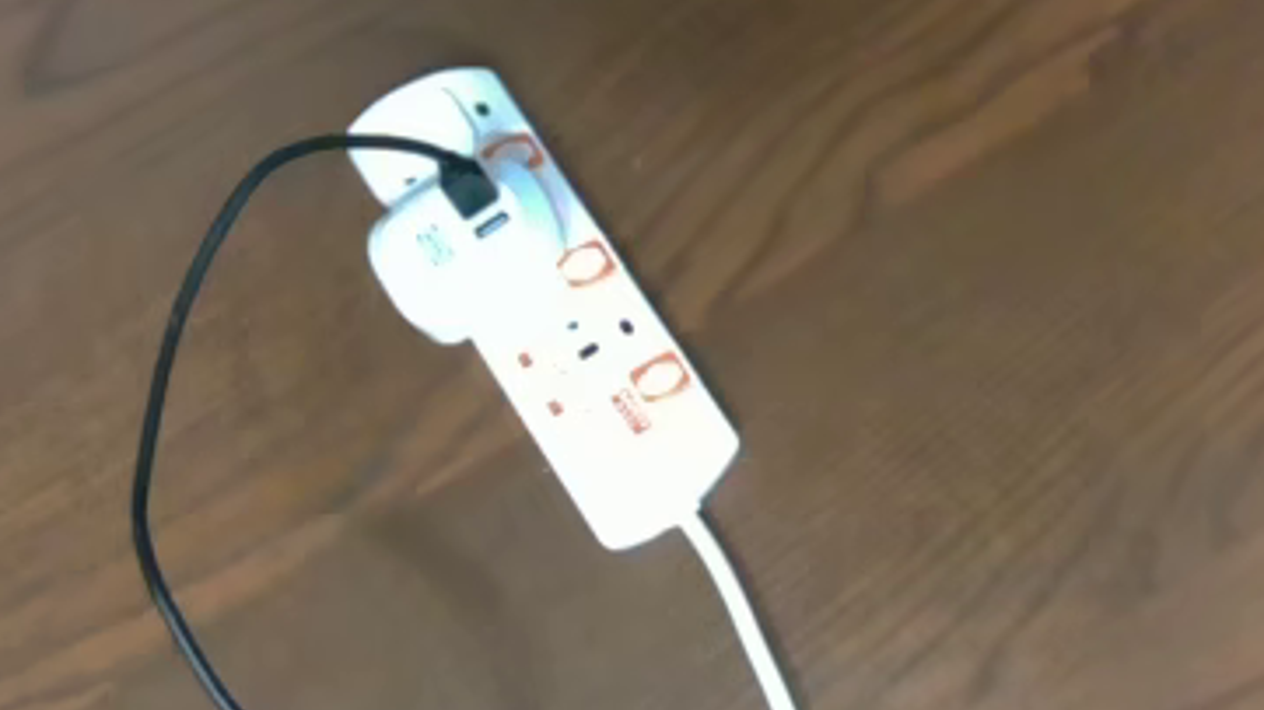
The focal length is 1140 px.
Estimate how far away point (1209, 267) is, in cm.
43.9
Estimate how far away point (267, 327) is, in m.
0.476
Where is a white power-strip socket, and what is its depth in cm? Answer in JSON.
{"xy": [589, 365], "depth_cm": 43.2}
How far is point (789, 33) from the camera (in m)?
0.471
